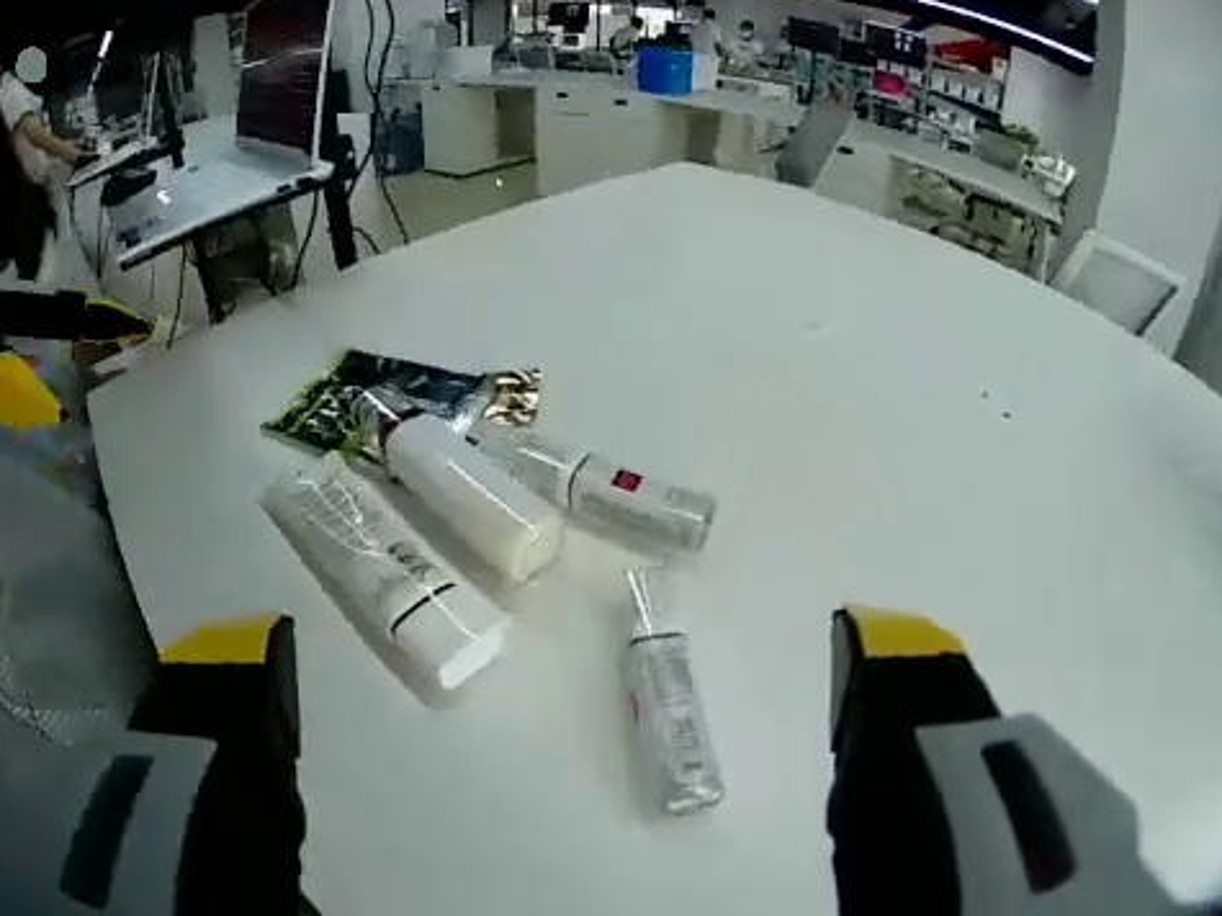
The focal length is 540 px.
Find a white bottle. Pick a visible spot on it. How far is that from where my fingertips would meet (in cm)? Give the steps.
Where the fingertips would meet: pixel (607, 600), depth ≈ 12.8 cm
White bottle: pixel (472, 495), depth ≈ 28.2 cm
Ahead = object depth - fingertip depth = 28.2 - 12.8 = 15.4 cm
Right of the fingertips ≈ -6.0 cm
Down from the fingertips ≈ 0.6 cm
Distance = sqrt(ahead^2 + right^2 + down^2) = sqrt(15.4^2 + (-6.0)^2 + 0.6^2) = 16.5 cm
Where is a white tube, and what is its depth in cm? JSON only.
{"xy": [382, 575], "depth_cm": 24.5}
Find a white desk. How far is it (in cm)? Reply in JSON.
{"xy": [981, 510], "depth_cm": 30.1}
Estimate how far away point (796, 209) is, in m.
0.867
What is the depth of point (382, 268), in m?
0.615
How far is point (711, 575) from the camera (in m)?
0.280
